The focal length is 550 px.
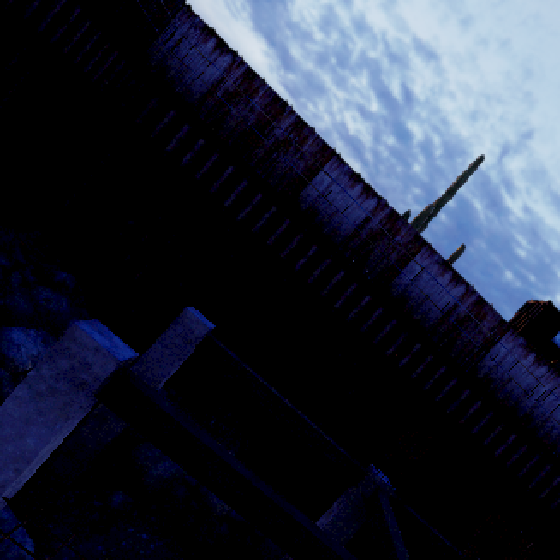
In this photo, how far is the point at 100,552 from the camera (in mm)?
10044

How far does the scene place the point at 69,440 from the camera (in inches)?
435

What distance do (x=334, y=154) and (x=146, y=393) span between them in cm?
1330

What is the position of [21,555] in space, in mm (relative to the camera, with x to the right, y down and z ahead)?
(-3940, 4271, 8425)

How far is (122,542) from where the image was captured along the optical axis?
34.1 feet

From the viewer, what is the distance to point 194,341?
10.9m

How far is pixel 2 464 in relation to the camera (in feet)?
19.7

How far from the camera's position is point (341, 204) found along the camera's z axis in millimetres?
17923

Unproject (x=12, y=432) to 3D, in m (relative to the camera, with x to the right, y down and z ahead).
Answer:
(-2.76, 1.64, 5.99)

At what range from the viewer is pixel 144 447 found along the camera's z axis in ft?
38.8

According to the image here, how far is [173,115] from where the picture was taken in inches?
623

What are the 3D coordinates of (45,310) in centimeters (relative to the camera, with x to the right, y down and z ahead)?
(-535, 85, 1374)

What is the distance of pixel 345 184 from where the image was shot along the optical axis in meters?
17.9

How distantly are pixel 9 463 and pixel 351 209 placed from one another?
13630 mm
